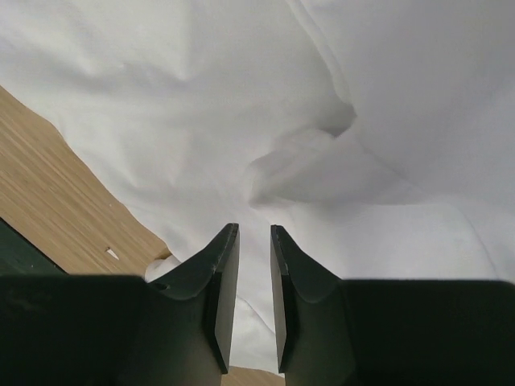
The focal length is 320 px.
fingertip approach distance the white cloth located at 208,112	2.4 in
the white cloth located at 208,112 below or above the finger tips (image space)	above
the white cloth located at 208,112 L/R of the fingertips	left
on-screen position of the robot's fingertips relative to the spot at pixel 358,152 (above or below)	below
